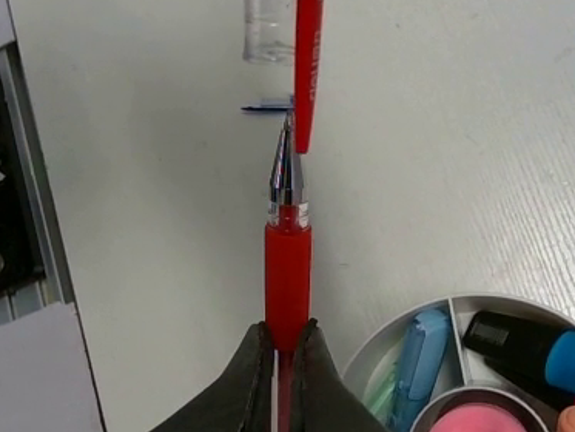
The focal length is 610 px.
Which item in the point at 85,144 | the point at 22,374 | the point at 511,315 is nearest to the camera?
the point at 511,315

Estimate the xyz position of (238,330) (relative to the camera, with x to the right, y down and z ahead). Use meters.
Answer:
(-0.034, 0.080, 0.414)

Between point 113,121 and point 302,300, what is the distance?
1.282 feet

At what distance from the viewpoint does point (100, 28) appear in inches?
20.25

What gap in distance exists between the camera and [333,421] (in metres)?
0.09

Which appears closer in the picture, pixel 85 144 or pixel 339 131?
pixel 339 131

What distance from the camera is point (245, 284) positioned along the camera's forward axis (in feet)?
1.38

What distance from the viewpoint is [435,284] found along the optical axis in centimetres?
38.1

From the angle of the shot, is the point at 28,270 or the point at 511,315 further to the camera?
the point at 28,270

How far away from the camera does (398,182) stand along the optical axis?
0.41 metres

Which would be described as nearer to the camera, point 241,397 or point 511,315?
point 241,397

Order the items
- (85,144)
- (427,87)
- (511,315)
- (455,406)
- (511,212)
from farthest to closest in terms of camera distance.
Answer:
(85,144)
(427,87)
(511,212)
(511,315)
(455,406)

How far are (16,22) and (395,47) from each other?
0.33m

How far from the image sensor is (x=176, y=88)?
478mm

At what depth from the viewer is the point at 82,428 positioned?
0.43 meters

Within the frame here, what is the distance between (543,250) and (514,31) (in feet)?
0.49

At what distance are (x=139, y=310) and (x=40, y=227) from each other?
112mm

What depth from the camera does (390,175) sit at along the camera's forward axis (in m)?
0.41

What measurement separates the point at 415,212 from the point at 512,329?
12.1 centimetres

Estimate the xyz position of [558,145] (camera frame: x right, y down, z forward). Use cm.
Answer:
(17.1, -4.4, 37.8)

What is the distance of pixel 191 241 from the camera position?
44.2 centimetres

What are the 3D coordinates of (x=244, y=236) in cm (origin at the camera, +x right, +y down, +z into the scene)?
(-3.0, 1.5, 43.0)

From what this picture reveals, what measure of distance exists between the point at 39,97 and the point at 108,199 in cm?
11.7
